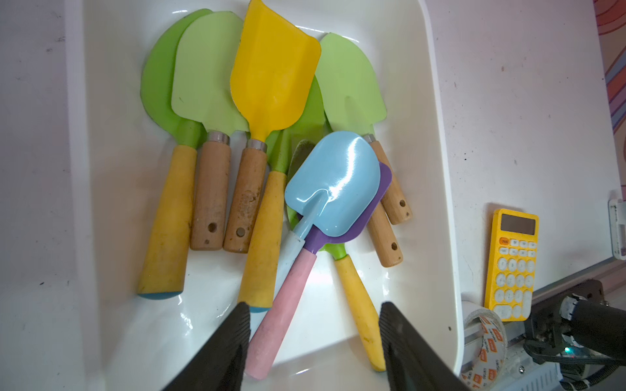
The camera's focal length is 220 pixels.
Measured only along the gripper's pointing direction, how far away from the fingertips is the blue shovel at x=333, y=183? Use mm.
approximately 107mm
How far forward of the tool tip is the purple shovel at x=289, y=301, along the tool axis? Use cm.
approximately 6.3cm
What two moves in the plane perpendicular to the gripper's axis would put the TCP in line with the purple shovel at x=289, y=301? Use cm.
left: 2.0cm, then down: 7.1cm
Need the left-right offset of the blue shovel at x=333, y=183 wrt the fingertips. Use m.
right: 0.017m
